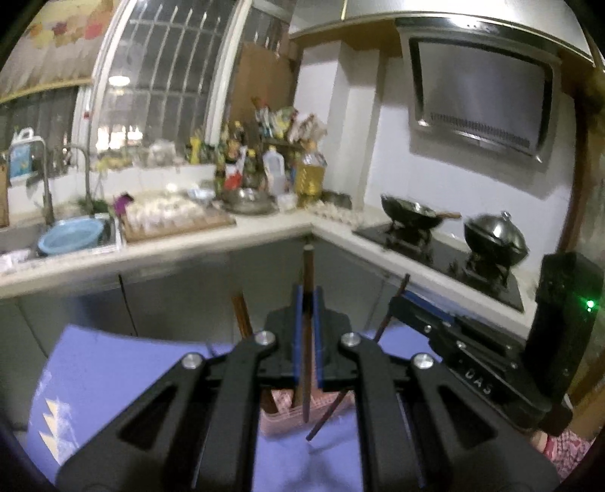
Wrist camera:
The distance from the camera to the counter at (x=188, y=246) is 61.3 centimeters.
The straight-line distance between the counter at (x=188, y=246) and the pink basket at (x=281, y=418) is 52.9 centimeters.
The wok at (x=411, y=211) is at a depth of 81.6 centimeters.
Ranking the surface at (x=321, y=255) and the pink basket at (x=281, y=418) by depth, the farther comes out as the surface at (x=321, y=255).
